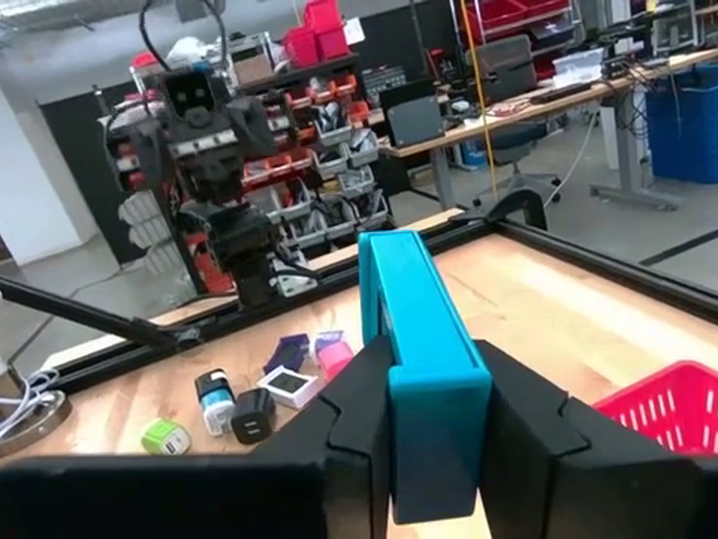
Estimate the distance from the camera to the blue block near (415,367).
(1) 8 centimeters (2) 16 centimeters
(1)
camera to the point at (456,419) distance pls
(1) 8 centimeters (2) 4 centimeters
(1)
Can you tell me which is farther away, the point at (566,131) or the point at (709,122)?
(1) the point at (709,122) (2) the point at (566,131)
(2)
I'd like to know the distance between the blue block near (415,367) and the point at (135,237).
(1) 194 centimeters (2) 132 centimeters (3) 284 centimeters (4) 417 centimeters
(3)
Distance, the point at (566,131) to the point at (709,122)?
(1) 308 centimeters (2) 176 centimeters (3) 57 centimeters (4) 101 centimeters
(2)
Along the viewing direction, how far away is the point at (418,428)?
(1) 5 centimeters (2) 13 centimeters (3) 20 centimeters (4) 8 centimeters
(4)
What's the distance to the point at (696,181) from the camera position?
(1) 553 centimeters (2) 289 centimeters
(2)
